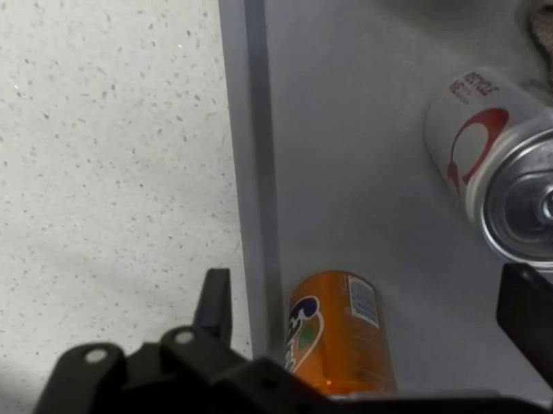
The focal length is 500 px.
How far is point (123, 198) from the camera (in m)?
0.300
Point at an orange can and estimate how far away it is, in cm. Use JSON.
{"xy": [338, 359], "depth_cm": 23.9}
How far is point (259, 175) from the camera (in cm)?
28.2
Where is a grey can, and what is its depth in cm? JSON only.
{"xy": [545, 169], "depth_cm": 16.4}
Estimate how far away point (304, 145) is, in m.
0.273
